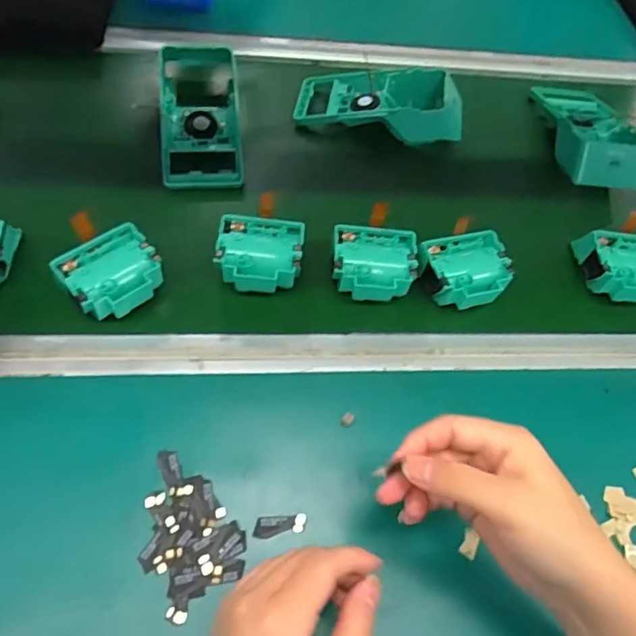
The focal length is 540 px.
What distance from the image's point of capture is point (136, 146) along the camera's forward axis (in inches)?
22.92

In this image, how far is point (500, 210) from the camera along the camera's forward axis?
58.7 cm

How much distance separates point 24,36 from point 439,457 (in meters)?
0.735

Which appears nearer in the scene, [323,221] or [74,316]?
[74,316]

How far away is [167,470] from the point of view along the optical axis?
394 millimetres

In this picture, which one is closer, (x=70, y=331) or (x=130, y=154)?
(x=70, y=331)

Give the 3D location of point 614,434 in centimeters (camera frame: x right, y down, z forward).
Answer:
(26.0, 10.2, 47.5)

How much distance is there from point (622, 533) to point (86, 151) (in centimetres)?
61.2

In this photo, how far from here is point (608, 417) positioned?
482mm

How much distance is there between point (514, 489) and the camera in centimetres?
29.7

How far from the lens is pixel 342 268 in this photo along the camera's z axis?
0.470 metres

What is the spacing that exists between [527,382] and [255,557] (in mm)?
274

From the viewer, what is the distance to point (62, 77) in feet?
2.092

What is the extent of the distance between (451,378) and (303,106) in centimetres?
36.6

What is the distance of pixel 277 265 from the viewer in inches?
18.57

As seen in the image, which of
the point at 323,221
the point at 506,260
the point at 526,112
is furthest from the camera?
the point at 526,112

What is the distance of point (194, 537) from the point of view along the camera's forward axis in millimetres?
371

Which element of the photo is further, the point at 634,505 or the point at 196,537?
the point at 634,505

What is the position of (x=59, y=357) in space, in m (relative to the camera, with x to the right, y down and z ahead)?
(-0.209, 0.032, 0.438)

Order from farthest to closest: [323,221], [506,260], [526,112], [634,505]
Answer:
[526,112], [323,221], [506,260], [634,505]

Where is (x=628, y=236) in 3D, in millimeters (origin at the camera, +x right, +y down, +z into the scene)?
(303, -79, 527)

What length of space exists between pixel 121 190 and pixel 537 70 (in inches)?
21.67

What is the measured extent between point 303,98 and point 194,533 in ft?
1.607
